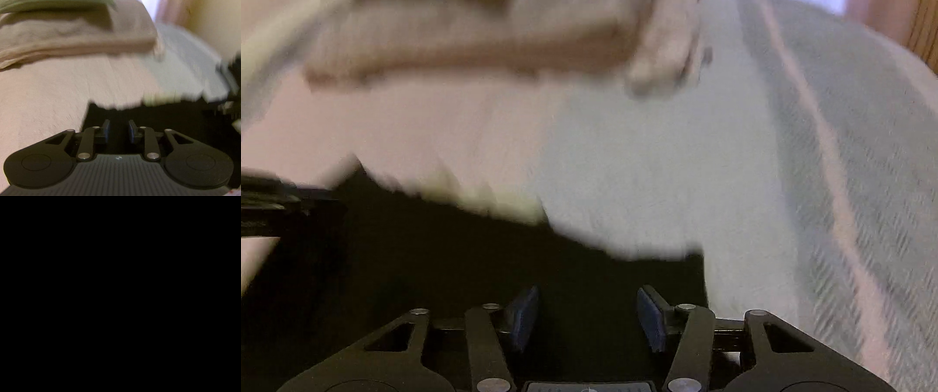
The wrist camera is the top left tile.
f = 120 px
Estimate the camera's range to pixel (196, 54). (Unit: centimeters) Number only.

53.0

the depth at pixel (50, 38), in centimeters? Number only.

24.2

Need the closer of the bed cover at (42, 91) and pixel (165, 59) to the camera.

bed cover at (42, 91)

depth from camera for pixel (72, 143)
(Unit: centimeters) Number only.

8.0

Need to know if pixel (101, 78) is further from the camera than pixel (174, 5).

No.

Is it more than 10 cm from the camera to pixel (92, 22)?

Yes.

